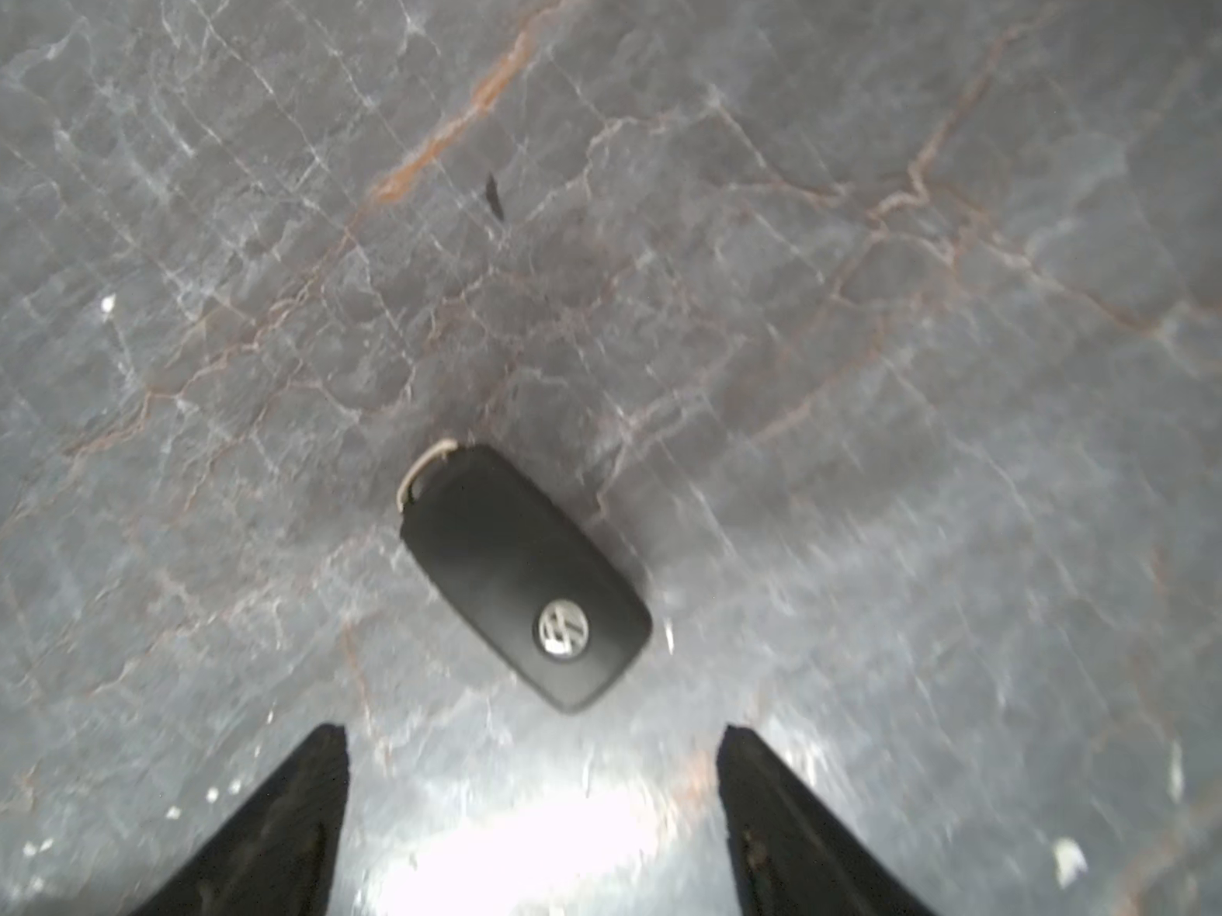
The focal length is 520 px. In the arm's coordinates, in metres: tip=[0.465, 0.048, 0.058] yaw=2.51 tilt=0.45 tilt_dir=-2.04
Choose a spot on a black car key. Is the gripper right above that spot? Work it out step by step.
Black car key: pixel (523, 573)
Spot straight below the gripper: (552, 679)
Error right in the picture ≈ -0.007 m
Error up in the picture ≈ 0.023 m
Picture right, in the arm's axes = (cos(yaw), sin(yaw)) = (cos(2.51), sin(2.51)) = (-0.807, 0.590)
Picture up, in the arm's axes = (-sin(yaw), cos(yaw)) = (-0.590, -0.807)
Move = error right · picture right + error up · picture up = -0.007 · (-0.807, 0.590) + 0.023 · (-0.590, -0.807) = (-0.008, -0.023) m
Target = tip + move = (0.465, 0.048) + (-0.008, -0.023) = (0.457, 0.025) m
Distance to move = √((-0.008)² + (-0.023)²) = 0.024 m
Lined up (within 0.02 m)? 0.024 ≥ 0.02, so no
